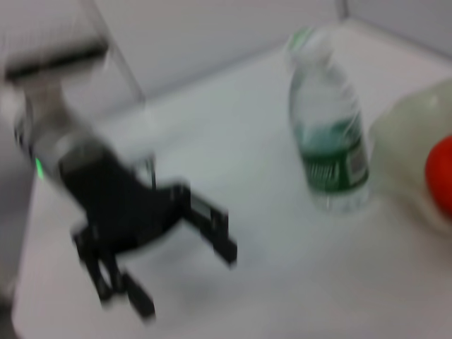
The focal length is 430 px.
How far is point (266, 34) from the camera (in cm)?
79.7
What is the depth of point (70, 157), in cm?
34.1
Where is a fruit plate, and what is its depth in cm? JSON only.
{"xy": [405, 133], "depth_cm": 43.1}
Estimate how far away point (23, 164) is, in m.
0.802
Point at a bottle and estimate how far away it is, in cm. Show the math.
Position in the image: (323, 107)
Edge pixels: (293, 129), (359, 111)
Size in the image = sqrt((359 - 293)^2 + (129 - 111)^2) = 68 px
Actual size: about 5.8 cm
Depth = focal length * actual size / size in the image = 430 * 5.8 / 68 = 36.7 cm
